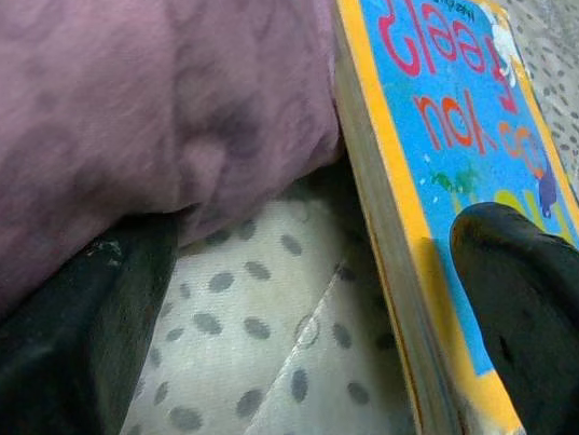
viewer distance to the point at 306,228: 143 millimetres
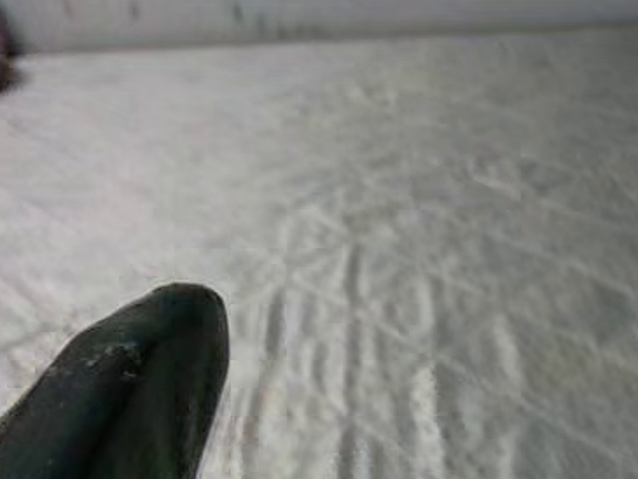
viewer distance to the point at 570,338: 596 millimetres
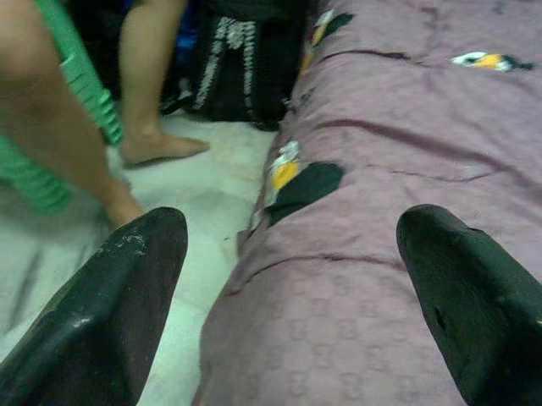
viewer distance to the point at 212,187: 932 millimetres
